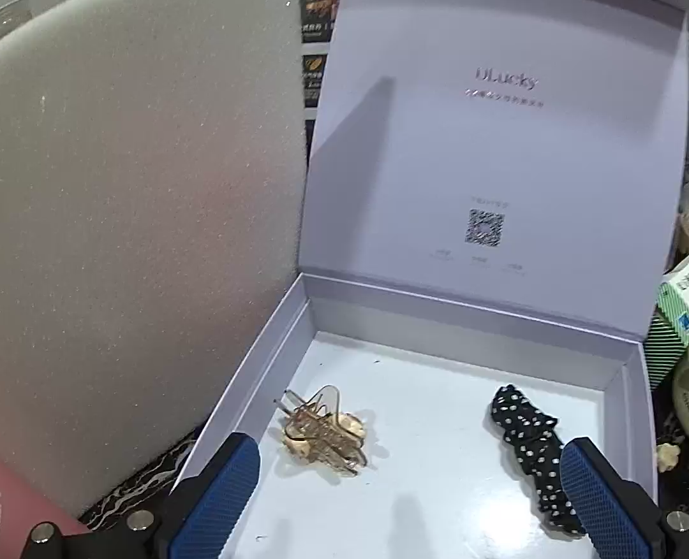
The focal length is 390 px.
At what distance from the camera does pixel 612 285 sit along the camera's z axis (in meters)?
0.183

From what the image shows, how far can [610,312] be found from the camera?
0.610ft

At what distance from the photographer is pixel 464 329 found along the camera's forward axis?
23.1cm

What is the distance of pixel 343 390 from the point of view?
0.249m

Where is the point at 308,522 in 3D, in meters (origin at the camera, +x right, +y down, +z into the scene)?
(-0.025, 0.132, 0.186)

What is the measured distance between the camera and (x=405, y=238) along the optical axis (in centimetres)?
22.6

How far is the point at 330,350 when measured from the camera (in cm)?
27.4

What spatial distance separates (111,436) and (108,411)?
0.021m

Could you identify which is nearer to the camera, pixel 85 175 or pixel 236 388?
pixel 85 175

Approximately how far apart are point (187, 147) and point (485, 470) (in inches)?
9.11

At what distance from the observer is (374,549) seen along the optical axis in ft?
0.558

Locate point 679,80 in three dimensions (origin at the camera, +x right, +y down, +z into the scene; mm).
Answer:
(185, -128, 144)

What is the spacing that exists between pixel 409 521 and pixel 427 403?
7.7 centimetres

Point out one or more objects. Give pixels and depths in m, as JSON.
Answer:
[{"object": "box", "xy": [256, 380], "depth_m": 0.221}]

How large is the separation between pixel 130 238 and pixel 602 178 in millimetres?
241

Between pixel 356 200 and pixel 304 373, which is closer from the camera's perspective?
pixel 356 200

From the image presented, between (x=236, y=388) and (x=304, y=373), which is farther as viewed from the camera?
(x=304, y=373)

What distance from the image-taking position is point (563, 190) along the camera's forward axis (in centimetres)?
18.6
